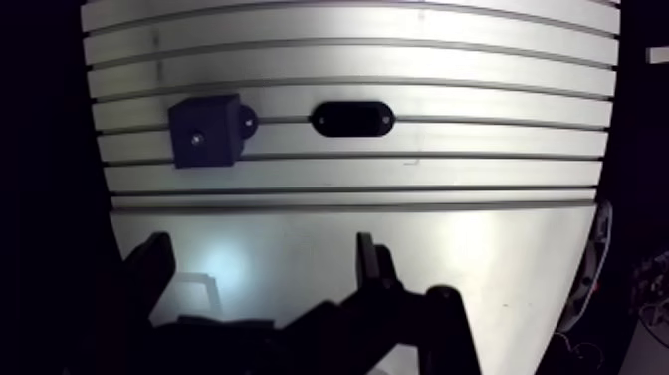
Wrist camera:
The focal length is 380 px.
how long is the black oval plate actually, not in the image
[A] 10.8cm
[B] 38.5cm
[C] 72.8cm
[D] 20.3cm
[A] 10.8cm
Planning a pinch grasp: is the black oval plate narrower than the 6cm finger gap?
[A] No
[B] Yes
[B] Yes
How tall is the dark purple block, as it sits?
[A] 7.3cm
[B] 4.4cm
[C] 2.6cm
[A] 7.3cm
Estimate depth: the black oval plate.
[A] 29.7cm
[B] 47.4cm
[B] 47.4cm
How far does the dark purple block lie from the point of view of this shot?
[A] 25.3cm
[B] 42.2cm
[B] 42.2cm
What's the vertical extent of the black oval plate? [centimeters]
1.8cm
